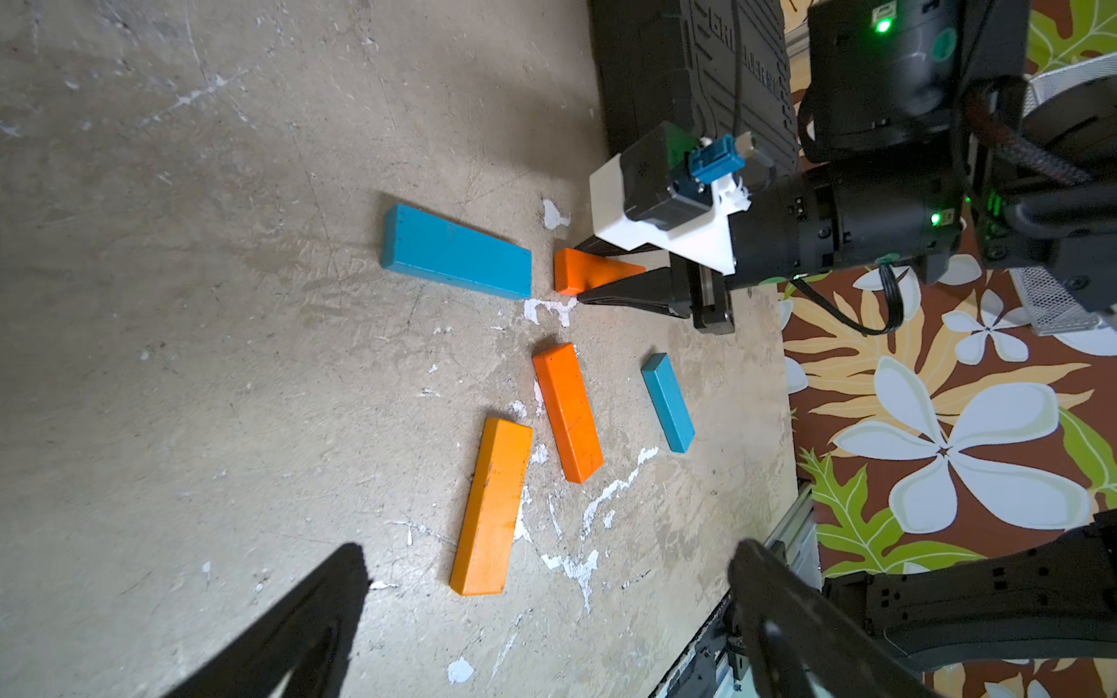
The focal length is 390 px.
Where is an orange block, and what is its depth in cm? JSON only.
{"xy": [479, 575], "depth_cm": 21.0}
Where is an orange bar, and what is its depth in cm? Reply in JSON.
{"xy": [583, 272], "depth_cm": 28.6}
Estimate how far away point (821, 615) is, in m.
0.069
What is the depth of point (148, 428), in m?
0.138
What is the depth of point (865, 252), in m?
0.208
